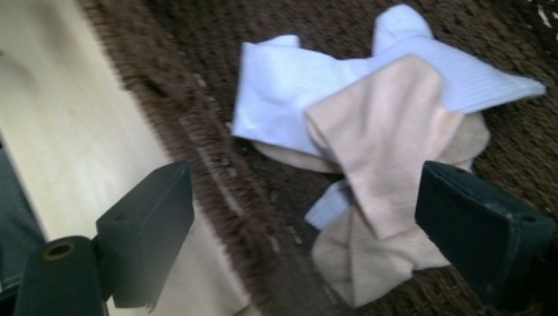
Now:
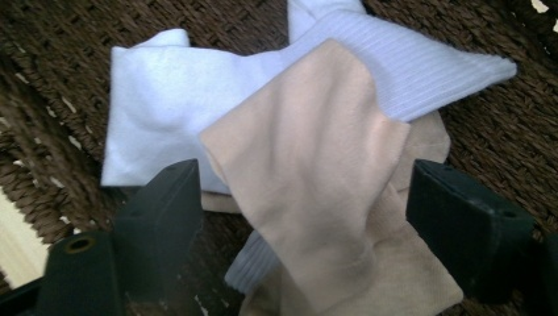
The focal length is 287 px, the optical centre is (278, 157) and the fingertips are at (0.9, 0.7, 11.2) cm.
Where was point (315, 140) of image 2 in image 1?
[396, 118]
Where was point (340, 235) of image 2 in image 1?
[405, 183]
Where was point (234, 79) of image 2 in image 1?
[333, 75]
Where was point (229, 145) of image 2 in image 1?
[329, 117]
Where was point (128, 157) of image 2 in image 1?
[252, 118]
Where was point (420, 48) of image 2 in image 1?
[474, 66]
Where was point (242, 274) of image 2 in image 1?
[320, 215]
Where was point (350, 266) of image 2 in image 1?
[410, 207]
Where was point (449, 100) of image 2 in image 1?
[492, 104]
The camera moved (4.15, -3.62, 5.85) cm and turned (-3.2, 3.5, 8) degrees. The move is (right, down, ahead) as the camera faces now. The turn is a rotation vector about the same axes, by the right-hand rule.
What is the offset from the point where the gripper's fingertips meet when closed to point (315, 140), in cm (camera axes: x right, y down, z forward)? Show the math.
Match in image 1: (396, 118)
Lens distortion: small
Without the rotation = (396, 118) rotated by (3.2, -3.5, -8) degrees = (370, 88)
Shift in x = 370 - 315 = 55 px
Pixels from centre = 370 - 278 = 92 px
Depth = (focal length × move right - pixels from centre × move ahead) / shift = (287 × 4.15 - 92 × 5.85) / 55 = (1191.05 - 538.2) / 55 = 652.85 / 55 = 11.9 cm
Right of the camera = (x - centre x) × depth / focal length = (315 - 278) × 11.9 / 287 = 1.5 cm
Down from the camera = (y - centre y) × depth / focal length = (140 - 157) × 11.9 / 287 = -0.7 cm
From the fingertips = (right, down, depth) - fingertips = (1.5, -0.7, 11.9) - (0.9, 0.7, 11.2) = (0.6, -1.4, 0.7) cm
Is that point where the fingertips would close? maybe
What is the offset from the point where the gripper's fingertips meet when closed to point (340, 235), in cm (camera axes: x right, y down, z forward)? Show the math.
Match in image 1: (405, 183)
Lens distortion: small
Without the rotation = (405, 183) rotated by (3.2, -3.5, -8) degrees = (386, 150)
Shift in y = 150 - 235 = -85 px
Pixels from centre = 150 - 157 = -7 px
Depth = (focal length × move down - pixels from centre × move ahead) / shift = (287 × (-3.62) - (-7) × 5.85) / (-85) = (-1038.94 - (-40.95)) / (-85) = -997.99 / (-85) = 11.7 cm
Right of the camera = (x - centre x) × depth / focal length = (340 - 278) × 11.7 / 287 = 2.5 cm
Down from the camera = (y - centre y) × depth / focal length = (235 - 157) × 11.7 / 287 = 3.2 cm
From the fingertips = (right, down, depth) - fingertips = (2.5, 3.2, 11.7) - (0.9, 0.7, 11.2) = (1.6, 2.5, 0.5) cm
Is that point where the fingertips would close? no
